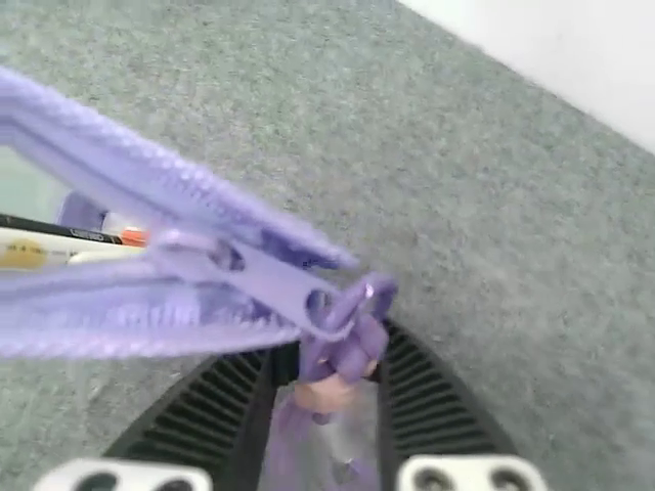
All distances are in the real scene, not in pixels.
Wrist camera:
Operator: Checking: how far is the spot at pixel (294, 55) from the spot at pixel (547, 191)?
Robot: 205 millimeters
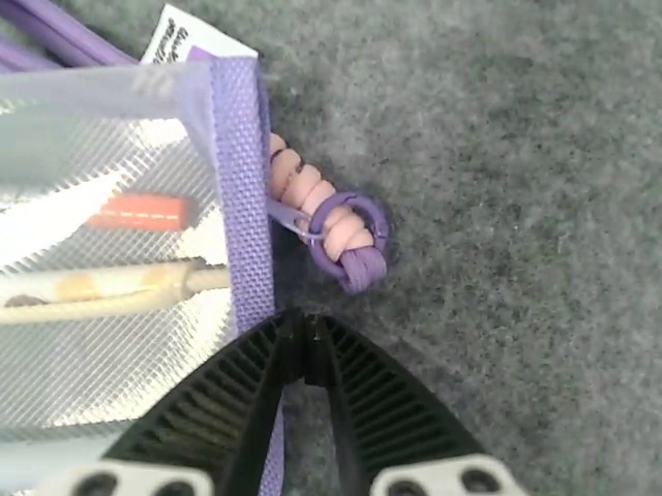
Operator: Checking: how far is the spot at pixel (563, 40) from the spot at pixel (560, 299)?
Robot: 81 millimeters
